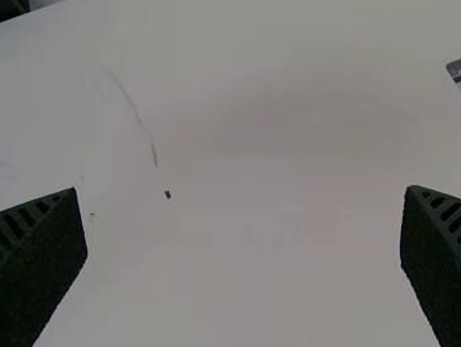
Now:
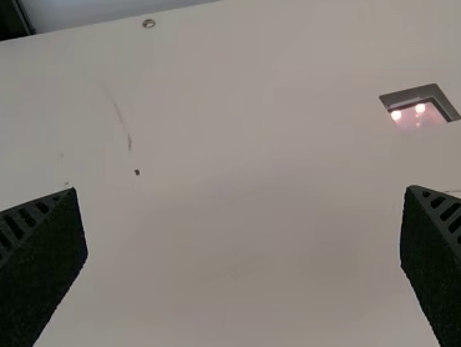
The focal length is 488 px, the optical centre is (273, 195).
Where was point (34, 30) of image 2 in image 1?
[27, 4]
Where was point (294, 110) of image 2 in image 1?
[340, 92]
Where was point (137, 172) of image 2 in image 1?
[167, 195]
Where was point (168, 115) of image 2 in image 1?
[193, 111]
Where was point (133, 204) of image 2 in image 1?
[167, 232]
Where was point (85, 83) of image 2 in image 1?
[93, 74]
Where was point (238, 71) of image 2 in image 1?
[269, 42]
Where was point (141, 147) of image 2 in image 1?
[166, 158]
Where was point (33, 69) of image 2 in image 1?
[32, 60]
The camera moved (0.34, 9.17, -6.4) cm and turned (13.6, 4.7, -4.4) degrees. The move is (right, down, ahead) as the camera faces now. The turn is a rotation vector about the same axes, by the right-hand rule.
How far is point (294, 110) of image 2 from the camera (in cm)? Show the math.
Same point in image 1: (340, 92)
Lens distortion: small
With the camera's turn undone = (340, 92) rotated by (-13.6, -4.7, 4.4) degrees = (302, 213)
Parallax in y = 213 - 110 = 103 px
Pixels from centre = 213 - 195 = 18 px
Depth = (focal length * move down - pixels from centre * move ahead) / parallax = (488 * 9.17 - 18 * (-6.4)) / 103 = (4474.96 - (-115.2)) / 103 = 4590.16 / 103 = 44.6 cm
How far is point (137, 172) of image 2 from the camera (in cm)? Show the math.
Same point in image 1: (167, 195)
Lens distortion: small
With the camera's turn undone = (167, 195) rotated by (-13.6, -4.7, 4.4) degrees = (116, 304)
Parallax in y = 304 - 172 = 132 px
Pixels from centre = 304 - 195 = 109 px
Depth = (focal length * move down - pixels from centre * move ahead) / parallax = (488 * 9.17 - 109 * (-6.4)) / 132 = (4474.96 - (-697.6)) / 132 = 5172.56 / 132 = 39.2 cm
